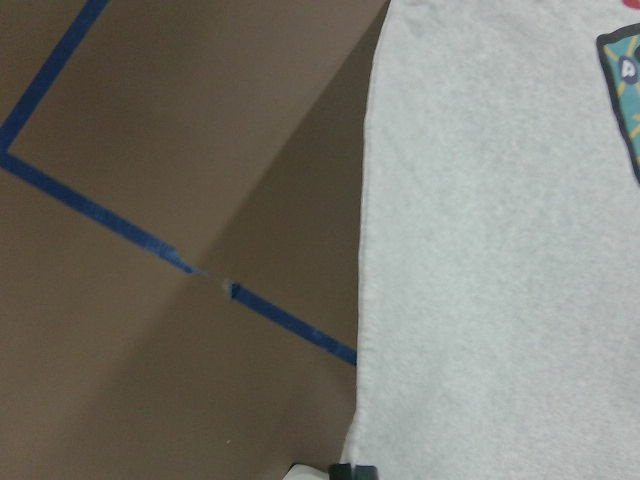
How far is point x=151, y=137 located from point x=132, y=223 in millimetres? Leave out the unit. 58
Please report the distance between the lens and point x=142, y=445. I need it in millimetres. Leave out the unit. 310
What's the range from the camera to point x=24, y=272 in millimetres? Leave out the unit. 289
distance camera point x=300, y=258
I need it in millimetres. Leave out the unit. 330
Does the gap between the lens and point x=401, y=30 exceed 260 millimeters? Yes
